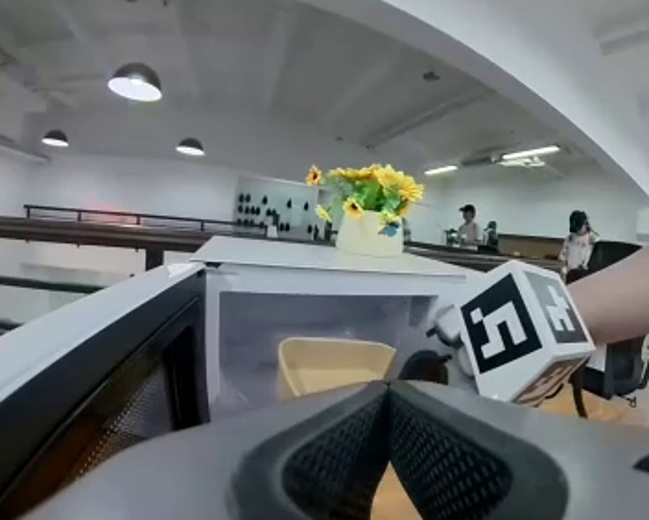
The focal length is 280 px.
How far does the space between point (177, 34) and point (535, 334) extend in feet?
14.788

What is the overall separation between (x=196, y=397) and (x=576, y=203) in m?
5.988

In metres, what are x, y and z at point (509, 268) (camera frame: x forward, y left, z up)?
(0.149, -0.115, -0.006)

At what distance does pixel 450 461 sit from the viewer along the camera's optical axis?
64 mm

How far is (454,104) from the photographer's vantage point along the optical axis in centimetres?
351.9

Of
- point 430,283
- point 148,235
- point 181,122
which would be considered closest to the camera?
point 430,283

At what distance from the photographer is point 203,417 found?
0.872 ft

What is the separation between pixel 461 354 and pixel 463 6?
1.812m

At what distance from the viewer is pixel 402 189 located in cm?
43.4

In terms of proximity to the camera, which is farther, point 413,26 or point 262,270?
point 413,26

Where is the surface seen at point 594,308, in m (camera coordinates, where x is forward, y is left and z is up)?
(0.169, -0.230, -0.047)

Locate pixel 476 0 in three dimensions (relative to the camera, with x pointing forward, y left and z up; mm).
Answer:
(1070, -792, 1522)

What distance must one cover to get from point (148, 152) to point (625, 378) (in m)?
6.718

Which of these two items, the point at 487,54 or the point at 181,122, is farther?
the point at 181,122

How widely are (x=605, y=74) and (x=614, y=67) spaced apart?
41.4 centimetres

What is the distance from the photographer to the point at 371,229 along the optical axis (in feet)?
1.433

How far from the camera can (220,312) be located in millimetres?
285

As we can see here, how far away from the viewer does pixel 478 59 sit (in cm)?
114.8

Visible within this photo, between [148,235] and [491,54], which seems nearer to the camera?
[148,235]

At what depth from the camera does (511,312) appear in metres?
0.142

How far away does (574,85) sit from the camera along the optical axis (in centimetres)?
142.1

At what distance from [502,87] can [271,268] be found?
1892mm

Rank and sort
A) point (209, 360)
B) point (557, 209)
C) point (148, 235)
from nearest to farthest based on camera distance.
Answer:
point (209, 360) → point (148, 235) → point (557, 209)
